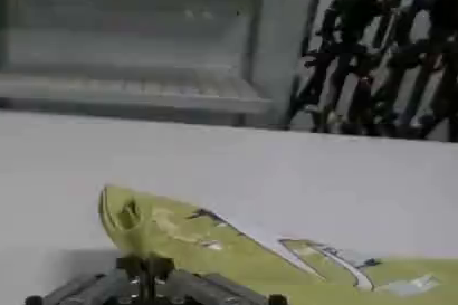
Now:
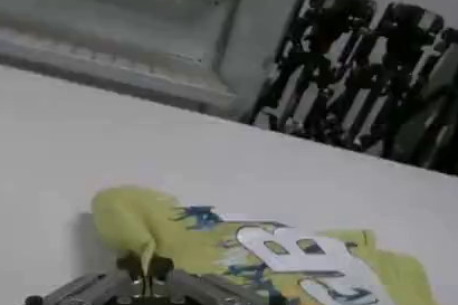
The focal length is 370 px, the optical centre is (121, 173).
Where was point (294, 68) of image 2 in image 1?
[329, 61]
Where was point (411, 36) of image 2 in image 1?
[457, 3]
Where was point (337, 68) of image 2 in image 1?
[374, 54]
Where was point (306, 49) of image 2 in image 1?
[338, 40]
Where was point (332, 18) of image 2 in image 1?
[360, 4]
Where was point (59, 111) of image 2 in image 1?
[90, 146]
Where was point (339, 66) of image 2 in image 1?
[375, 51]
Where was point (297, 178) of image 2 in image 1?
[327, 175]
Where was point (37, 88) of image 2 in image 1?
[69, 129]
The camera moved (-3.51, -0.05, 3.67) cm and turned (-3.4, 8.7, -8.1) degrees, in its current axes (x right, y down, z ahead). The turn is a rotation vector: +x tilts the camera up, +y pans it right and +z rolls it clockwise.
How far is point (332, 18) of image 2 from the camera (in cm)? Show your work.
Match in image 1: (360, 4)
Lens distortion: small
With the camera's turn undone = (360, 4) rotated by (3.4, -8.7, 8.1) degrees = (313, 22)
Shift in x = 313 − 332 = -19 px
Pixels from centre = 313 − 121 = 192 px
Depth = (focal length × move right − pixels from centre × move ahead) / shift = (370 × (-3.51) − 192 × 3.67) / (-19) = (-1298.7 − 704.64) / (-19) = -2003.34 / (-19) = 105.4 cm
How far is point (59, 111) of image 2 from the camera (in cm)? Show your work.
Match in image 1: (90, 146)
Lens distortion: small
With the camera's turn undone = (90, 146) rotated by (3.4, -8.7, 8.1) degrees = (38, 115)
Shift in x = 38 − 59 = -21 px
Pixels from centre = 38 − 121 = -83 px
Depth = (focal length × move right − pixels from centre × move ahead) / shift = (370 × (-3.51) − (-83) × 3.67) / (-21) = (-1298.7 − (-304.61)) / (-21) = -994.09 / (-21) = 47.3 cm
